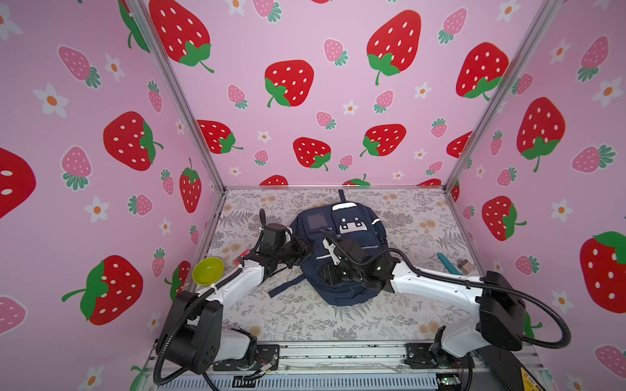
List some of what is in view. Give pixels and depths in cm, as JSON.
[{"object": "black control box", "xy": [504, 370], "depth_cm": 71.0}, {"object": "small eraser block", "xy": [467, 267], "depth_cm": 93.4}]
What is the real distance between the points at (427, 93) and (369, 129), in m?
0.254
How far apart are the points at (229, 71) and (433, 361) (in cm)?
118.5
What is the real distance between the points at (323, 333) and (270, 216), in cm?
56.1
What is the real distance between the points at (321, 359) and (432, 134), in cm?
99.6
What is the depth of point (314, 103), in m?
0.946
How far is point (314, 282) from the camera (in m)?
0.868
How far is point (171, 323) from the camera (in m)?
0.440
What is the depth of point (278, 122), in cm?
100.6
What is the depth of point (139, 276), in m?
0.719
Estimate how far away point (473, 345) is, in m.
0.555
